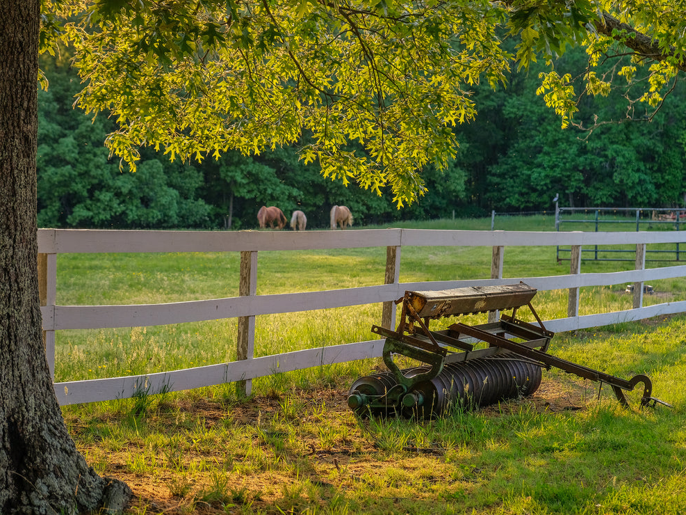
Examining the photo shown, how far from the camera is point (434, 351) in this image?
4836 mm

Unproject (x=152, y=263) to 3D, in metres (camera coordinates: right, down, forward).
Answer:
(-6.40, 0.20, 21.30)

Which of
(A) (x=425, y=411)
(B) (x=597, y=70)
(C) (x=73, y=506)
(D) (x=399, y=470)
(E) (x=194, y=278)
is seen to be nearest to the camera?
(C) (x=73, y=506)

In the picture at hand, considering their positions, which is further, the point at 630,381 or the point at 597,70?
the point at 597,70

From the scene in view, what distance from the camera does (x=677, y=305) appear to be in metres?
10.9

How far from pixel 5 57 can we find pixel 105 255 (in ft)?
72.8

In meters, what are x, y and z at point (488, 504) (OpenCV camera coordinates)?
(0.81, 1.37, 3.52)

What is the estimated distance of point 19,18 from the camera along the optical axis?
3.09 m

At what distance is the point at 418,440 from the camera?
14.7ft

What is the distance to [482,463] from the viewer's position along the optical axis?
4120mm

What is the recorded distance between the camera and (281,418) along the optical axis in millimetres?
5069

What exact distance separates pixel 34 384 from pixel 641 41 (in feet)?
29.5

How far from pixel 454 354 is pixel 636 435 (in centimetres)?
141

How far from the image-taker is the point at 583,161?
53284 mm

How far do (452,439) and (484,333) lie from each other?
1082 mm

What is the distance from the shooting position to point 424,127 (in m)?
6.00

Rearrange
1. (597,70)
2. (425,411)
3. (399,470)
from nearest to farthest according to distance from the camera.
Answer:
1. (399,470)
2. (425,411)
3. (597,70)

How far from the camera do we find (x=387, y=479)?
382cm

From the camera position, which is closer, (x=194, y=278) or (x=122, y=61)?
(x=122, y=61)

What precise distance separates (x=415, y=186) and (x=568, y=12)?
279cm

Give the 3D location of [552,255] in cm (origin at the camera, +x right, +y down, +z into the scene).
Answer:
(918, -11, 2771)

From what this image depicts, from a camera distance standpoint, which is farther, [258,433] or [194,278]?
[194,278]

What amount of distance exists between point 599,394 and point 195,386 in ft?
11.1
